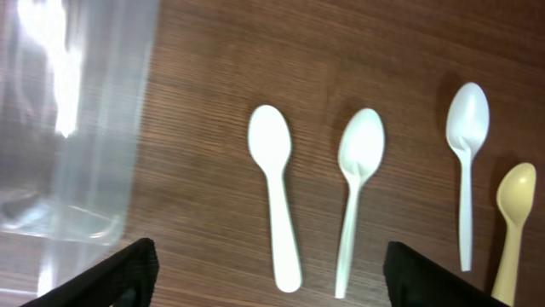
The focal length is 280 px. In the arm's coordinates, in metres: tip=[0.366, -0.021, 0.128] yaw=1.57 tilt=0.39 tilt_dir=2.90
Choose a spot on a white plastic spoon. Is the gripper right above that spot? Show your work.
White plastic spoon: pixel (468, 120)
Going straight down, the gripper lands at: (253, 185)
Gap right in the image ≈ 0.182 m
Gap up in the image ≈ 0.057 m
Image right, in the arm's axes = (cos(yaw), sin(yaw)) = (cos(1.57), sin(1.57)) = (0.001, 1.000)
Image up, in the arm's axes = (-sin(yaw), cos(yaw)) = (-1.000, 0.001)
Move = gap right × image right + gap up × image up = 0.182 × (0.001, 1.000) + 0.057 × (-1.000, 0.001) = (-0.057, 0.182) m
Goal = tip + move = (0.366, -0.021) + (-0.057, 0.182) = (0.309, 0.161) m
Distance to move = √((-0.057)² + 0.182²) = 0.191 m
Lined up (within 0.02 m)? 0.191 ≥ 0.02, so no
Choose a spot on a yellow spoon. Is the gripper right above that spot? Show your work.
Yellow spoon: pixel (517, 187)
Going straight down, the gripper lands at: (253, 185)
Gap right in the image ≈ 0.231 m
Gap up in the image ≈ 0.000 m
Image right, in the arm's axes = (cos(yaw), sin(yaw)) = (cos(1.57), sin(1.57)) = (0.001, 1.000)
Image up, in the arm's axes = (-sin(yaw), cos(yaw)) = (-1.000, 0.001)
Move = gap right × image right + gap up × image up = 0.231 × (0.001, 1.000) + 0.000 × (-1.000, 0.001) = (0.000, 0.231) m
Goal = tip + move = (0.366, -0.021) + (0.000, 0.231) = (0.366, 0.210) m
Distance to move = √(0.000² + 0.231²) = 0.231 m
Lined up (within 0.02 m)? 0.231 ≥ 0.02, so no
